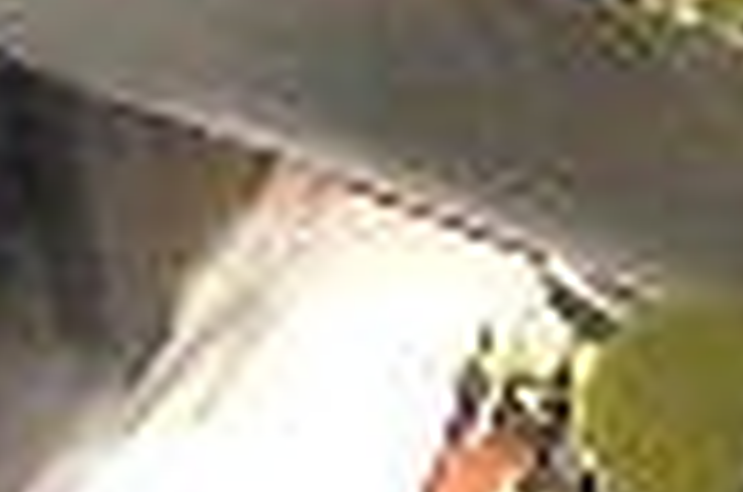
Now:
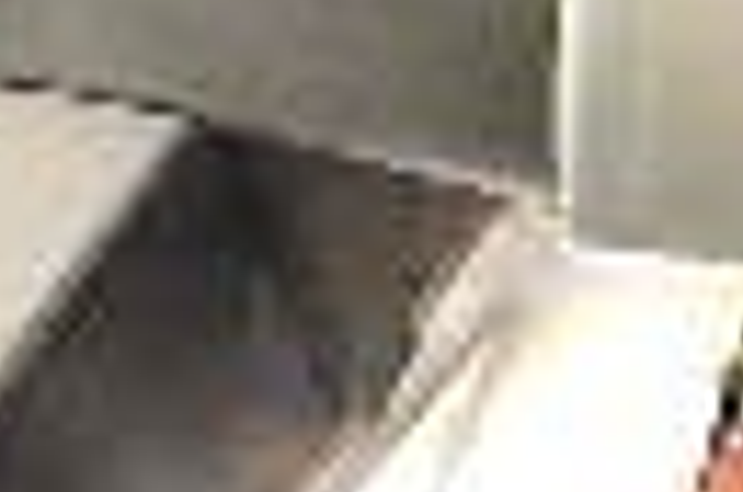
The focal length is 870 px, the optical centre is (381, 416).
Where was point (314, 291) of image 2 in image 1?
[78, 259]
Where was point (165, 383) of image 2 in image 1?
out of view
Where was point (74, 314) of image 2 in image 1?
out of view
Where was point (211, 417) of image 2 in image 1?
out of view
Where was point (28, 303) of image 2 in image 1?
out of view
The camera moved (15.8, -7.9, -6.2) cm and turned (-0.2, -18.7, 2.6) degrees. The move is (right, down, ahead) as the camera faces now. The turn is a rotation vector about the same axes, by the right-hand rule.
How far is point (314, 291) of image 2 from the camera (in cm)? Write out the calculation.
Match in image 1: (78, 259)
Lens distortion: too large to triangulate
Estimated depth ≈ 281.2 cm
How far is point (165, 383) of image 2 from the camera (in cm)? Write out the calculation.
Match in image 1: out of view, so can't triangulate
Estimated depth ≈ 245.1 cm
